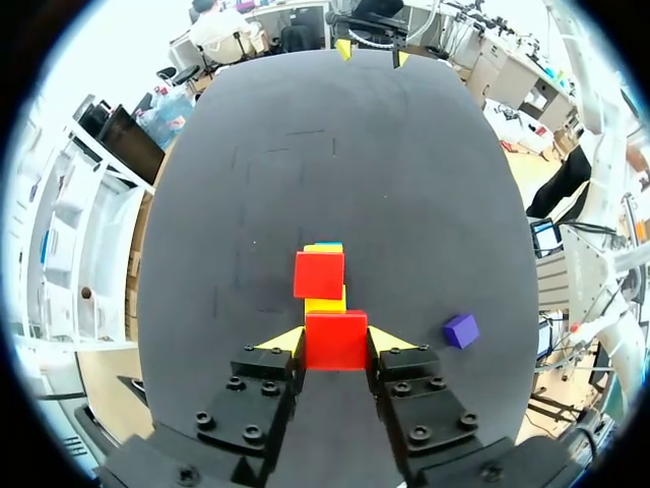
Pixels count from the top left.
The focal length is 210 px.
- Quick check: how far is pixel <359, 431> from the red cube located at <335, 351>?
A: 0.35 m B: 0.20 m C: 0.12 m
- B
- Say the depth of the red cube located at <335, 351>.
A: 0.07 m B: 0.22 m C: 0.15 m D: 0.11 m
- D
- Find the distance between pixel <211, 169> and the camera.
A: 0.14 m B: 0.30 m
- B
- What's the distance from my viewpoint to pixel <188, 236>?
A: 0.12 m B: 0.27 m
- B
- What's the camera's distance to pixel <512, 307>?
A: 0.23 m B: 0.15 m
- A
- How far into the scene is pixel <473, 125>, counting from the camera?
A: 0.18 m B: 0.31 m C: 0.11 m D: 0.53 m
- B
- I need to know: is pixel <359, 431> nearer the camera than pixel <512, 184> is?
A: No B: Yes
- B
